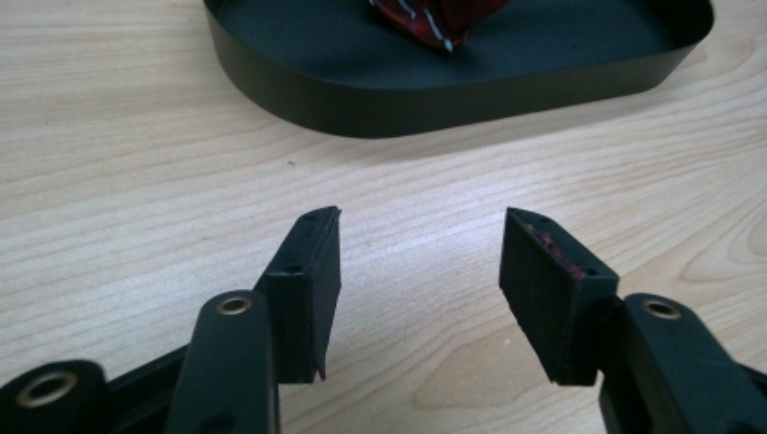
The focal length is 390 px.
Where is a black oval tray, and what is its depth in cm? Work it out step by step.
Pixel: (317, 60)
Endpoints: (225, 68), (672, 68)
Size in pixels = 672 - 225 = 447 px
True size ≈ 23.7 cm
Distance from the camera = focal length * true size / size in pixels = 390 * 23.7 / 447 = 20.7 cm
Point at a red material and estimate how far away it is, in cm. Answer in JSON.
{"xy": [435, 20], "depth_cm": 22.3}
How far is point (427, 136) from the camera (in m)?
0.19
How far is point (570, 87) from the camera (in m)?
0.20
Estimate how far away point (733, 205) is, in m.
0.20
